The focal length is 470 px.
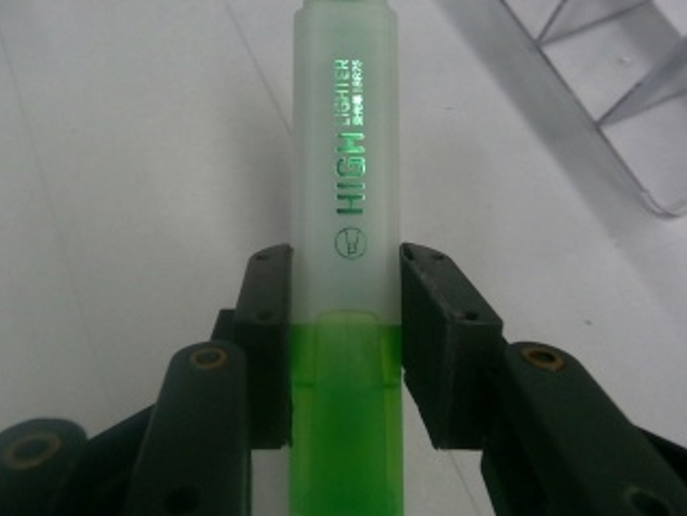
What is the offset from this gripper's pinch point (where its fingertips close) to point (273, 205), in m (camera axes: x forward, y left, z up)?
(0.052, 0.024, 0.025)

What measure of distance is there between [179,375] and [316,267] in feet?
0.10

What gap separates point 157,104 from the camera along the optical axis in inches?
6.87

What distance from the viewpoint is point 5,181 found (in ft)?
0.53

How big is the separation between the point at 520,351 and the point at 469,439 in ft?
0.05

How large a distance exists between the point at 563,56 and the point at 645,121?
0.129 ft

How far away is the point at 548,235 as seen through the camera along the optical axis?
0.17m

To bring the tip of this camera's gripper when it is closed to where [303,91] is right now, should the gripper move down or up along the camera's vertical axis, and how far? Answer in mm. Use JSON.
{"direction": "up", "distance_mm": 39}

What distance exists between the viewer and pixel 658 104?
0.614 ft

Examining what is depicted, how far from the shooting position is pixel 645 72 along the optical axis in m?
0.19

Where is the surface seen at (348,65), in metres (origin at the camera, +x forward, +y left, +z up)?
(0.089, -0.001, 0.037)

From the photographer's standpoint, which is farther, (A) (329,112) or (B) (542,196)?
(B) (542,196)

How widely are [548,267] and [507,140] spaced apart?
0.166 feet

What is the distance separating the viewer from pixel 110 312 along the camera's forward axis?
0.491 feet

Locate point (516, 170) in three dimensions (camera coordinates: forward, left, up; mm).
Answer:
(177, -63, 32)

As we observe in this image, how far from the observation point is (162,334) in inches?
5.85

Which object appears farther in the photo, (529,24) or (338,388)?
(529,24)

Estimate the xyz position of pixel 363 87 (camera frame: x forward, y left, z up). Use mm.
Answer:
(89, -4, 32)

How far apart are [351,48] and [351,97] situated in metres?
0.01

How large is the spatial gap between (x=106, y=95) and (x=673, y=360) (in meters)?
0.22

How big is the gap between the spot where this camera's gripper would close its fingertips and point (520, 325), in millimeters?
77

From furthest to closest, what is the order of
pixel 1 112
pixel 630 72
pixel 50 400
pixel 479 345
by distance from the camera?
pixel 630 72 → pixel 1 112 → pixel 50 400 → pixel 479 345

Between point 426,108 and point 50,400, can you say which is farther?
point 426,108

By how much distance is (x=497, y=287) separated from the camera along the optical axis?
163 mm

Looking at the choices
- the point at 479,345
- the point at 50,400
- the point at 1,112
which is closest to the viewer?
the point at 479,345

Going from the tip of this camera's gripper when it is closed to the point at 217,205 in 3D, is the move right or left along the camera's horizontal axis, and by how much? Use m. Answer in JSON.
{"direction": "left", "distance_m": 0.044}

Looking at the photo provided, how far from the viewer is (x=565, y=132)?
0.604ft
